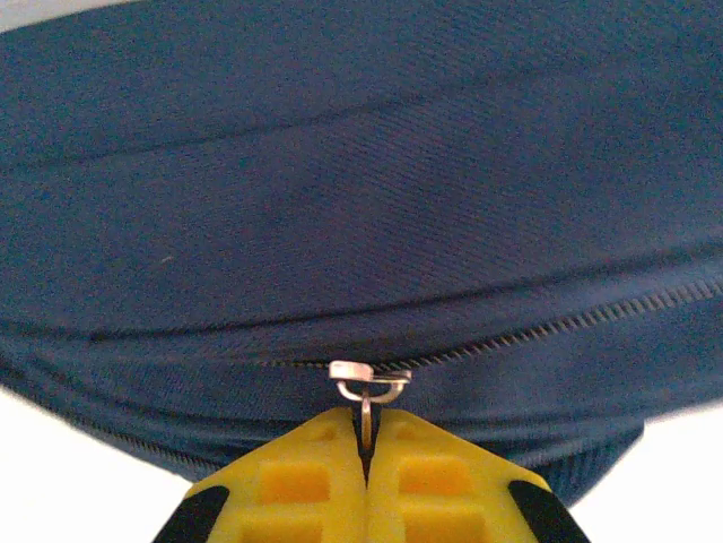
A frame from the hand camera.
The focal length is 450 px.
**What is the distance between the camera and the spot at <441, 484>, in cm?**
Roughly 7.2cm from the viewpoint.

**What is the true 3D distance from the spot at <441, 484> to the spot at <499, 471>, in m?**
0.011m

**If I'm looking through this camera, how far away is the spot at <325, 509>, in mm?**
60mm or so.

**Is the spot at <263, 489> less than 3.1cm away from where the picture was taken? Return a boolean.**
False

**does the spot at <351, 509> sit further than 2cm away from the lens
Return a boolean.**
True

